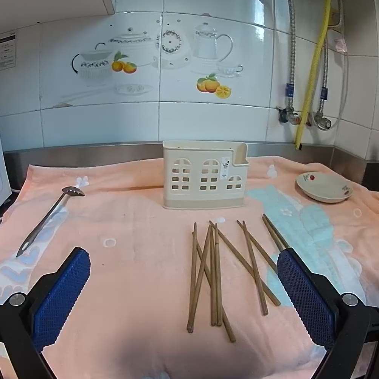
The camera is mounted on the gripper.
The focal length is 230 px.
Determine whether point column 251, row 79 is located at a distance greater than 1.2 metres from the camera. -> No
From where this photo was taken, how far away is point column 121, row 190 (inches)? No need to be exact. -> Looks like 23 inches.
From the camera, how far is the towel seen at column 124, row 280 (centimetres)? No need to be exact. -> 32 centimetres.
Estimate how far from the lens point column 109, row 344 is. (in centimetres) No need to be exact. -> Looks like 22 centimetres.
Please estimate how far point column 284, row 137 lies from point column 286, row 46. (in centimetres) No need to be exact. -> Straight line: 30 centimetres.
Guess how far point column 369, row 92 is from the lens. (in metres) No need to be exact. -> It's about 0.54 metres away.
